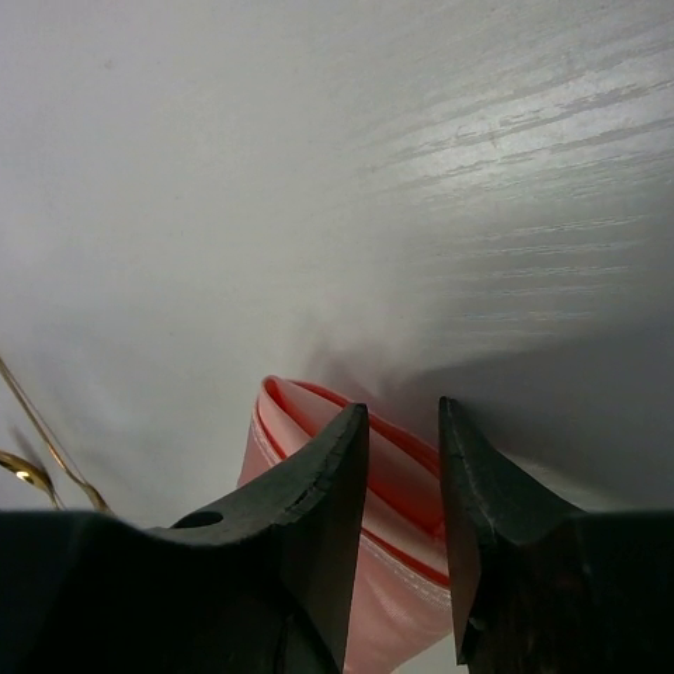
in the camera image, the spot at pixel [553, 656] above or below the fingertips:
below
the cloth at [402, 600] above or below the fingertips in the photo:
below
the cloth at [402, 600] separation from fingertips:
0.056 metres
